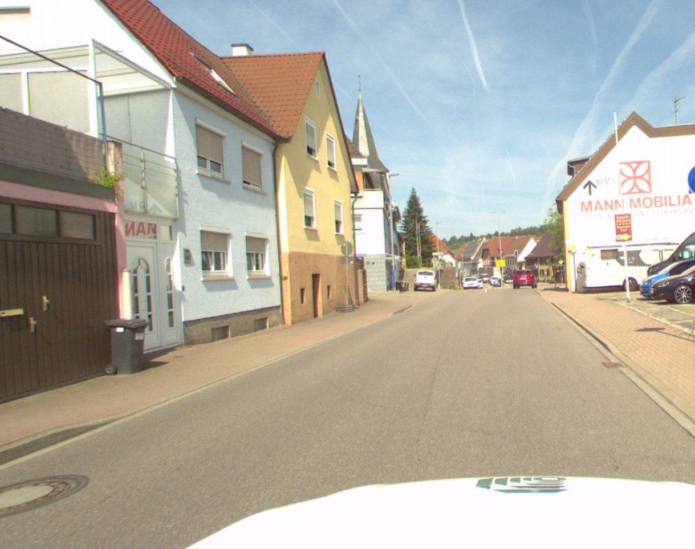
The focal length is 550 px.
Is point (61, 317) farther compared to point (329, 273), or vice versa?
point (329, 273)

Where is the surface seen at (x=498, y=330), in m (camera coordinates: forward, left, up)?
(13.74, -3.88, -1.43)

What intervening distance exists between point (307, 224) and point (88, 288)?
11159mm

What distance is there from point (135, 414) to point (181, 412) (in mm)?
580

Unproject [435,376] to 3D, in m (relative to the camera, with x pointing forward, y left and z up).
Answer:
(8.15, -1.33, -1.49)

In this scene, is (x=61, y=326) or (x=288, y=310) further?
(x=288, y=310)

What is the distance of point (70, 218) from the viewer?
10.6 m

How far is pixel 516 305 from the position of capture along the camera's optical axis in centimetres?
2321

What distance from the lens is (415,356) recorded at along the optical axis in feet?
33.5

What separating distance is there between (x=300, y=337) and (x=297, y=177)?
7.17 metres

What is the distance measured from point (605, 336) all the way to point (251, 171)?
11865 mm

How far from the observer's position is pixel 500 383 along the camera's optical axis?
734 centimetres

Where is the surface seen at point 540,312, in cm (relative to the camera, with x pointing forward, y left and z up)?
(1852, -675, -134)

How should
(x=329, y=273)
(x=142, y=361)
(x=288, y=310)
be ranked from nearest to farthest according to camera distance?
(x=142, y=361) < (x=288, y=310) < (x=329, y=273)

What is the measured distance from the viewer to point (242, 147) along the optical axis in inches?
690

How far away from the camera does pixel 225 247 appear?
16.5 m

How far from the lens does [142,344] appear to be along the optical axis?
1139 centimetres

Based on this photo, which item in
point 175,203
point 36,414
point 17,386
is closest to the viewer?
point 36,414

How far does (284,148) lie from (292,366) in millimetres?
11337

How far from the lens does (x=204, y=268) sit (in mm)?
15292

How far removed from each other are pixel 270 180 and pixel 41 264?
1002 centimetres

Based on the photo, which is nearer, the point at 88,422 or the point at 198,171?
the point at 88,422

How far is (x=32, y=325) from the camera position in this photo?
974 centimetres
